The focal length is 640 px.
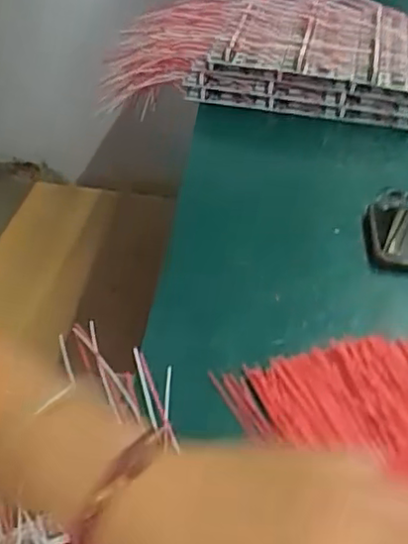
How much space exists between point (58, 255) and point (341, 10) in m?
0.509

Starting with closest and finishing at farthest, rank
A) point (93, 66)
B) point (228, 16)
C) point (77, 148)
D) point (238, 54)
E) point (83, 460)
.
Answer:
point (83, 460)
point (238, 54)
point (228, 16)
point (93, 66)
point (77, 148)

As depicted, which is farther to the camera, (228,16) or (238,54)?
(228,16)

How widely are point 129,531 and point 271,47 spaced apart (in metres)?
0.576

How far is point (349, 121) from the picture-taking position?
0.688 metres

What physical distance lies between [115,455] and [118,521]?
2.5 centimetres

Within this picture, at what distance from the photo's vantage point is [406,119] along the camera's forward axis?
0.672 m

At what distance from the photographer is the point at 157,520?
22.7cm

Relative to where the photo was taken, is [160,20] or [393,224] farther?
[160,20]

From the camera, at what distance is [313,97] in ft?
2.246

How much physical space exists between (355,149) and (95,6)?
2.838 feet

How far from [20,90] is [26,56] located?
104 millimetres

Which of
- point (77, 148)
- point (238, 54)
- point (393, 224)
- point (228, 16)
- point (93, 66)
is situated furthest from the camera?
point (77, 148)

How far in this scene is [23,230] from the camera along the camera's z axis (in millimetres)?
940

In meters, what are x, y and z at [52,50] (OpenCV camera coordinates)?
(-0.350, -0.514, 1.455)

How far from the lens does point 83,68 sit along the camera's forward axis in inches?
57.81

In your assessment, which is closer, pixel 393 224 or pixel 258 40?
pixel 393 224

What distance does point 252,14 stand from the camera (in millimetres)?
737

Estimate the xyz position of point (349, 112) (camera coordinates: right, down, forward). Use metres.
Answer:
(0.150, -0.167, 0.684)

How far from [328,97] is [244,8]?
17.3 centimetres

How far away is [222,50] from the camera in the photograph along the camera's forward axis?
70.0 cm

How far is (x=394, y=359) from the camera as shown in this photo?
0.438m

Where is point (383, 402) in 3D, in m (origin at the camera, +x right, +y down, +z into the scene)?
(0.107, 0.078, 0.400)
